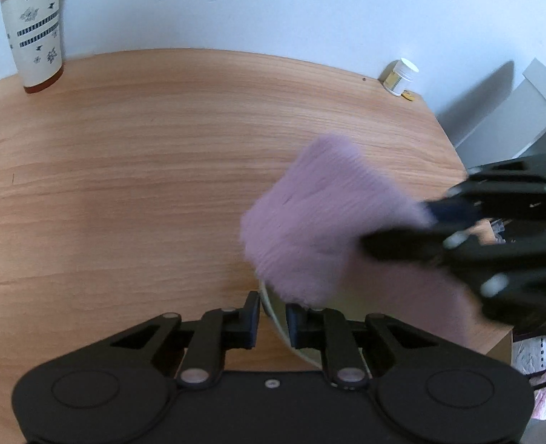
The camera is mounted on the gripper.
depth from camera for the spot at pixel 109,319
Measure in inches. Approx. 6.3 inches
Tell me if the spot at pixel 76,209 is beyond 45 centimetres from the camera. No
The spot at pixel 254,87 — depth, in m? Approx. 0.316 metres
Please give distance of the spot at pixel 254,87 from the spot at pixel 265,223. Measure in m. Approx. 0.246 metres
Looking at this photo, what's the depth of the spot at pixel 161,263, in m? Approx. 0.192 metres
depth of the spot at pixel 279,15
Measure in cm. Approx. 30.3 centimetres
